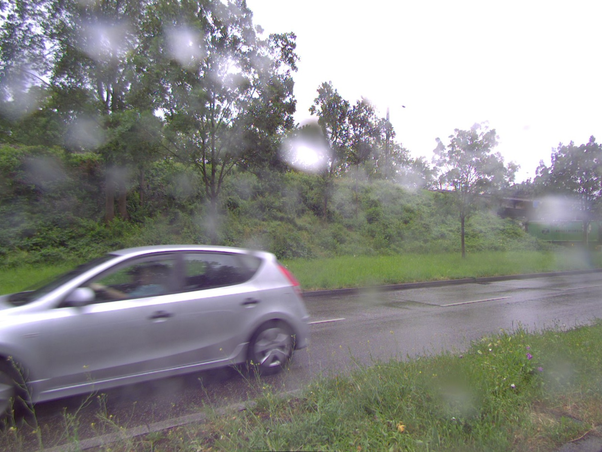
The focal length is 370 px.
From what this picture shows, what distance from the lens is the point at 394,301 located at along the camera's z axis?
13399mm

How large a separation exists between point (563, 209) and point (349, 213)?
18.5 meters

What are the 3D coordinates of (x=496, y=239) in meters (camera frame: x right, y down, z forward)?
(14.30, 0.94, 27.40)

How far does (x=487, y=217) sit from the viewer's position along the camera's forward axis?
34232mm

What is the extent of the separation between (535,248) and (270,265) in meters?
29.3

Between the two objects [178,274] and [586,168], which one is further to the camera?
[586,168]

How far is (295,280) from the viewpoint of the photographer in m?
4.59

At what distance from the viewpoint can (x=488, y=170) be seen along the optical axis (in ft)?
67.7

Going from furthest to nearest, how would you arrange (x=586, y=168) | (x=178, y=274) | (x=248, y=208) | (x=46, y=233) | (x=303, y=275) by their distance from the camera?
(x=586, y=168) > (x=248, y=208) > (x=46, y=233) > (x=303, y=275) > (x=178, y=274)

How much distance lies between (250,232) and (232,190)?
3573mm

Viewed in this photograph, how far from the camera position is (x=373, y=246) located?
2052 centimetres

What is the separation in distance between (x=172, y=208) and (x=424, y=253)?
13925mm

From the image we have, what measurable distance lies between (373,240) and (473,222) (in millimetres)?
14427

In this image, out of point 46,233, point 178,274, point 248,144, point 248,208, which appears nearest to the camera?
point 178,274

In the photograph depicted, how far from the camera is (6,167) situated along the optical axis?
59.6 feet

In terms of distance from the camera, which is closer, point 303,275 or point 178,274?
point 178,274

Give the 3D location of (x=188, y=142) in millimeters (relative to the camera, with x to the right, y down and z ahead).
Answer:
(-3454, -2456, 11321)

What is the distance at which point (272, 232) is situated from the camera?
1987 cm

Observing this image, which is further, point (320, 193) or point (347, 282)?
point (320, 193)

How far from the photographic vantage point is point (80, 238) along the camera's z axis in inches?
574

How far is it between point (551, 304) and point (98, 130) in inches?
523

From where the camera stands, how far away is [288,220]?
21996 millimetres

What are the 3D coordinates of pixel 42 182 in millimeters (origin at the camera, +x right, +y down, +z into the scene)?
(-12259, -1954, 17331)
